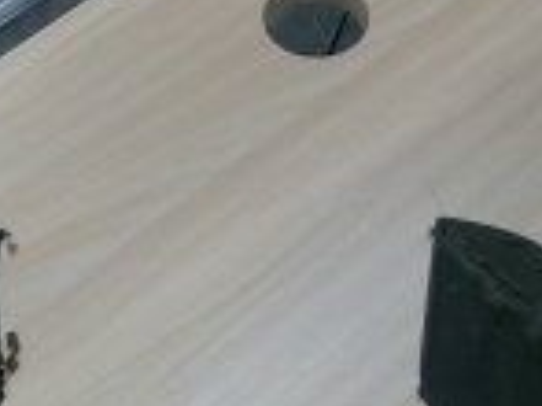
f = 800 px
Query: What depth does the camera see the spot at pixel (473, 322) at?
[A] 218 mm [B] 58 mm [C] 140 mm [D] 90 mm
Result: [D] 90 mm
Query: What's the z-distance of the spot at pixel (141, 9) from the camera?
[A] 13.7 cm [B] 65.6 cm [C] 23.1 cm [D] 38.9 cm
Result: [D] 38.9 cm
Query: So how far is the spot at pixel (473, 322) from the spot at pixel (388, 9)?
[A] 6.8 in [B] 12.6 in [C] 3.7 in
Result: [B] 12.6 in
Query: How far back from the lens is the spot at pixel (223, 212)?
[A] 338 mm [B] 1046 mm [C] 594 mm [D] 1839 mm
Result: [A] 338 mm
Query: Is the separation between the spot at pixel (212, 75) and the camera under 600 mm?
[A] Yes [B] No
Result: [A] Yes
